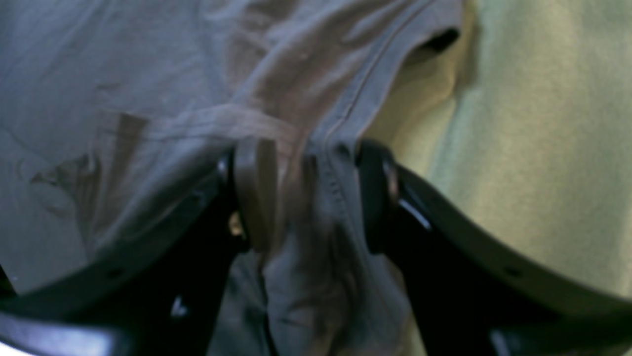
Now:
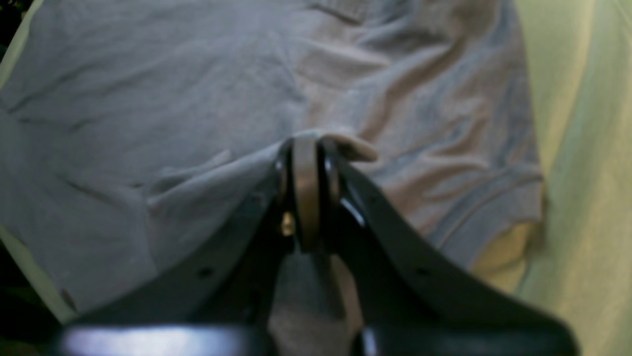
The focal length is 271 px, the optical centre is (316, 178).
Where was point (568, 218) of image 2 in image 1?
[500, 43]
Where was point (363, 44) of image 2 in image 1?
out of view
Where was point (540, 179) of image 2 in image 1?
[470, 7]
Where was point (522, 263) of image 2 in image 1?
[452, 100]
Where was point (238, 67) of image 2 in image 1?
out of view
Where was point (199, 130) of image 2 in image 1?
[110, 35]
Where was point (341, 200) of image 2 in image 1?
on the gripper
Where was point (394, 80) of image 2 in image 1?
out of view
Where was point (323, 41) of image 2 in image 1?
out of view
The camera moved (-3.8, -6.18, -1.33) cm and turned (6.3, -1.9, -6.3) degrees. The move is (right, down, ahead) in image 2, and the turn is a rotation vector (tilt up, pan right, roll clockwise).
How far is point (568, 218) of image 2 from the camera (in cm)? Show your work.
In image 1: (500, 43)
Lens distortion: small
Without the rotation = (500, 43) rotated by (-6.3, 1.9, 6.3) degrees = (517, 96)
Parallax in y = 96 - 218 = -122 px
Pixels from centre = 96 - 178 = -82 px
Depth = (focal length * move down - pixels from centre * move ahead) / parallax = (271 * (-6.18) - (-82) * (-1.33)) / (-122) = (-1674.78 - 109.06) / (-122) = -1783.84 / (-122) = 14.6 cm
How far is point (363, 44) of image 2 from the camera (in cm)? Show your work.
In image 1: out of view, so can't triangulate
Depth by eye ≈ 21.0 cm
